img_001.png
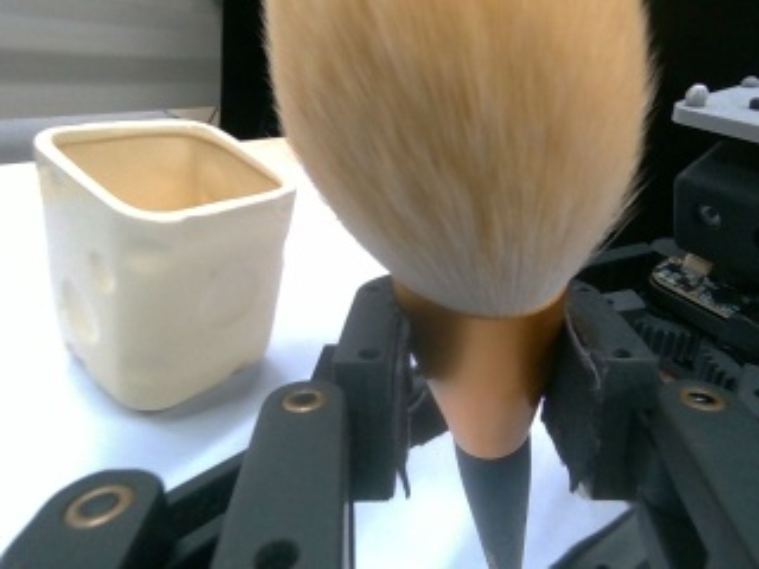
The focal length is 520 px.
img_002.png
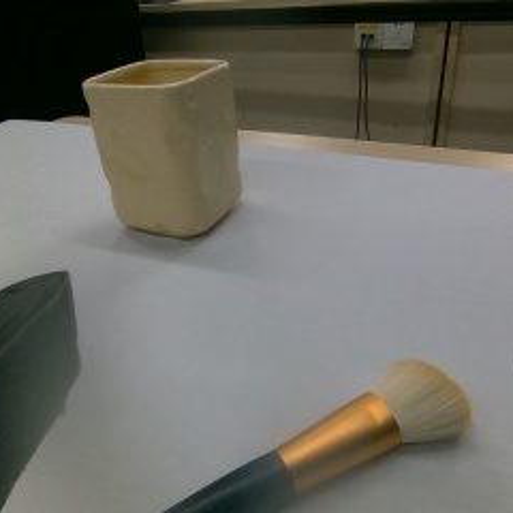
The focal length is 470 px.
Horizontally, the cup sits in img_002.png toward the left.
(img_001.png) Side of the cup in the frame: left.
